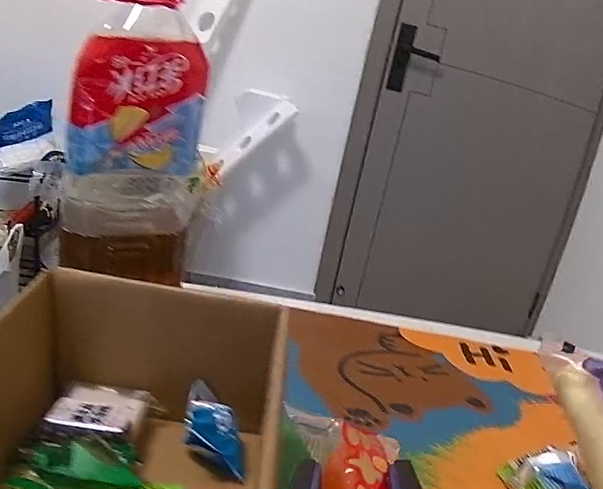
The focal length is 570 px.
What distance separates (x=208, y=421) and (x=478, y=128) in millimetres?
1771

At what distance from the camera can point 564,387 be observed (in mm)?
204

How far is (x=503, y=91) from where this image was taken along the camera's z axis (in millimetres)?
1826

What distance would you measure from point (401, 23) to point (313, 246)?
2.780 feet

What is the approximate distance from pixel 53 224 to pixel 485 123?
1.572m

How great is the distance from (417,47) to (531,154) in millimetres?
555

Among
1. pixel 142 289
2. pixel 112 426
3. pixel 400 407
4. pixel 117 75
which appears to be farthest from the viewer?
pixel 400 407

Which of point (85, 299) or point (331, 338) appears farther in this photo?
point (331, 338)

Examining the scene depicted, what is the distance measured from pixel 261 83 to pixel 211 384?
164.2 centimetres

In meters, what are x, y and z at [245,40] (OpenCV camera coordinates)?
(-0.195, -0.688, 1.809)

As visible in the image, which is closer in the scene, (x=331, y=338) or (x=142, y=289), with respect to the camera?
(x=142, y=289)

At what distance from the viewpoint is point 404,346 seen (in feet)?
1.725

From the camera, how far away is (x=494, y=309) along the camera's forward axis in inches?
82.50

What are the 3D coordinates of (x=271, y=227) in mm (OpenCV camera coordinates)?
(-107, -64, 2026)

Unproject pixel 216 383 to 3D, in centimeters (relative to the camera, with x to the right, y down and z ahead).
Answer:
(-5.4, 8.6, 34.4)

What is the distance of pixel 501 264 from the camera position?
2.032 metres

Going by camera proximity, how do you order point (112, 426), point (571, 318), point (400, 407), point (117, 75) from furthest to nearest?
point (571, 318) > point (400, 407) > point (117, 75) > point (112, 426)

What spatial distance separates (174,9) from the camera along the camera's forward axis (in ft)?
1.329

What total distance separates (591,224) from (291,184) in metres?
1.066

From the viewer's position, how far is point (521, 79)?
71.17 inches

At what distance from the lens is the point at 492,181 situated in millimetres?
1935

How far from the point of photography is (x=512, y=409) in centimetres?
45.1

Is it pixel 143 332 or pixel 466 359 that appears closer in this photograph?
pixel 143 332
